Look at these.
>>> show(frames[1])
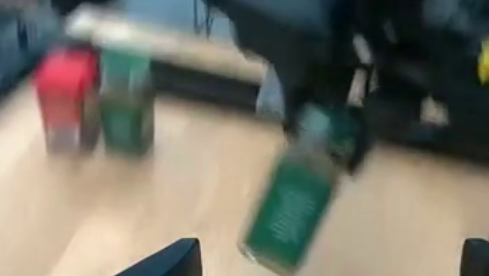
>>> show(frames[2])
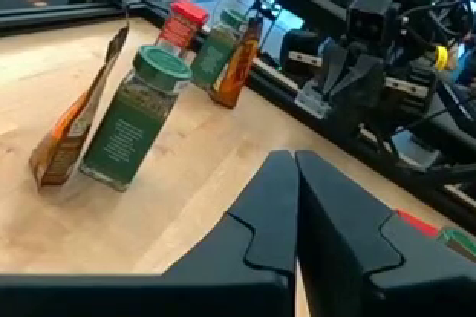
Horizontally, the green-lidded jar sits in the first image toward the left.
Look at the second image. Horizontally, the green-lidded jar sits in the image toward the left.
